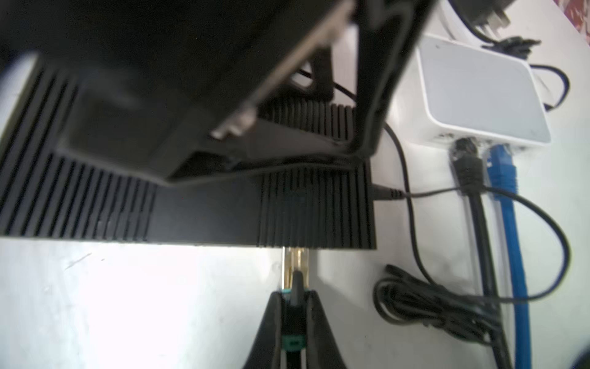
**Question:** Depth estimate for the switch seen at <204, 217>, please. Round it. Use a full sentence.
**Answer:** The z-distance from the camera to the switch seen at <204, 217> is 8 centimetres.

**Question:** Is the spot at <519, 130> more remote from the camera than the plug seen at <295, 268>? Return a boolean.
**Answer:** True

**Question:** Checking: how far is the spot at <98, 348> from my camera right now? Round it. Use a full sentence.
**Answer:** Along the camera's viewing axis, the spot at <98, 348> is 8 centimetres out.

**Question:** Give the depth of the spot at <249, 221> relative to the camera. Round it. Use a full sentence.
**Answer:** The spot at <249, 221> has a depth from the camera of 8 centimetres.

